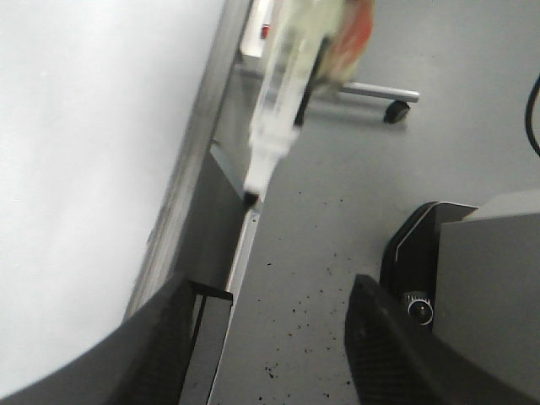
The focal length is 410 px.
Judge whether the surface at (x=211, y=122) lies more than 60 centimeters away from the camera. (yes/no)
No.
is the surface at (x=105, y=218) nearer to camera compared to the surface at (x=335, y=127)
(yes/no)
Yes.
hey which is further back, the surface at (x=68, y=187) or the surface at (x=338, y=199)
The surface at (x=338, y=199).
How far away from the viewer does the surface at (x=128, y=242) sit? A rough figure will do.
25 centimeters.
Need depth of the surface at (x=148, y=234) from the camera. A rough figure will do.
26 centimeters.
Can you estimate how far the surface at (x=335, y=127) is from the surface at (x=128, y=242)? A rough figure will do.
96 centimeters.
